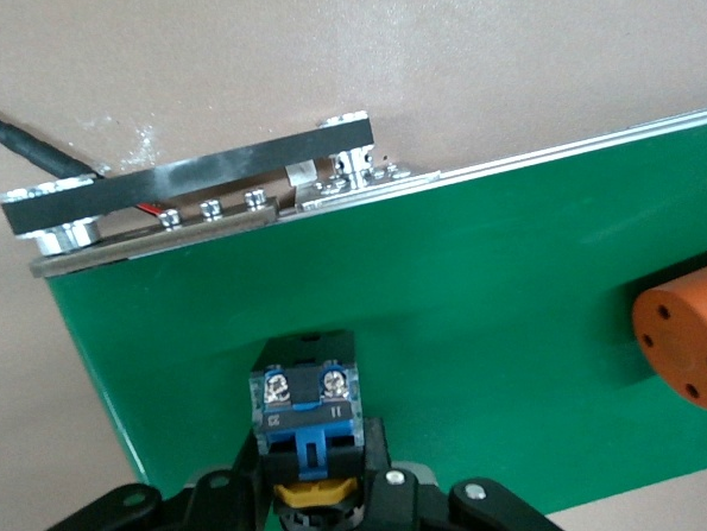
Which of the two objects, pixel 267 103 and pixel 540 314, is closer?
pixel 540 314

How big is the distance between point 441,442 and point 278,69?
168 mm

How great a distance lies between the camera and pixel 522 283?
0.164 meters

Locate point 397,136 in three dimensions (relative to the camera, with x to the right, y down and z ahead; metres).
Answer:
(0.020, -0.060, 0.212)

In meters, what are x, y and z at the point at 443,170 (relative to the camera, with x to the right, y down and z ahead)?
(0.043, -0.045, 0.220)

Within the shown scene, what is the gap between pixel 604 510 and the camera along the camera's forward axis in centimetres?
29.7

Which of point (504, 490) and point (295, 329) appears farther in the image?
point (295, 329)

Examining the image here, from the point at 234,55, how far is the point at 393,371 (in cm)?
14.5

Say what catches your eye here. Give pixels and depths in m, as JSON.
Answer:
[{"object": "held button", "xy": [303, 413], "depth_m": 0.125}]

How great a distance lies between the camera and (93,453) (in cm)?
23.7

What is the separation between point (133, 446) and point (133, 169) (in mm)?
115

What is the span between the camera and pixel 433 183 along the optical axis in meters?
0.152

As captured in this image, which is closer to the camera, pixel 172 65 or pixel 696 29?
pixel 172 65

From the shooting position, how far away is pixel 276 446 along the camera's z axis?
0.127 m

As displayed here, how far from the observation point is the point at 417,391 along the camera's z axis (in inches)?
6.70

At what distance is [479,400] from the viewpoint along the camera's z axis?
0.571 ft

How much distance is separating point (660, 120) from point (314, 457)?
0.229 metres

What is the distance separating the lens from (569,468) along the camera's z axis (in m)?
0.186
